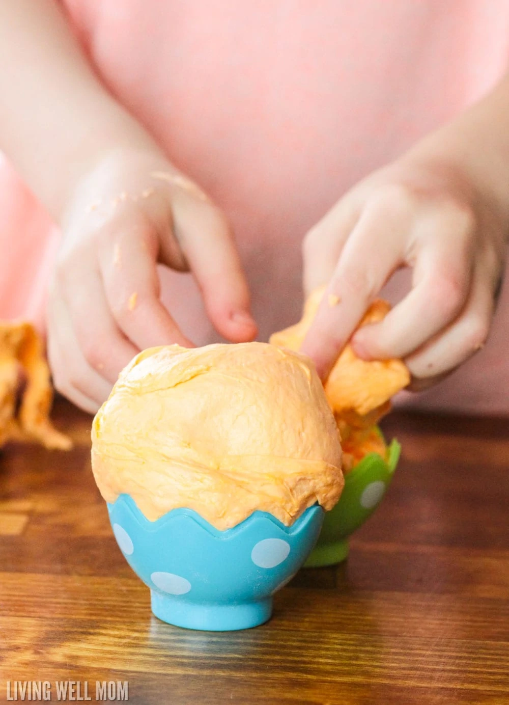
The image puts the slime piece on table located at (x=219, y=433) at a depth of 0.350 meters.
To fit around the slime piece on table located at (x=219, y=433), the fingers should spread 0.072 meters.
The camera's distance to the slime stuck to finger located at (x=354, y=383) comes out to 0.422 meters.
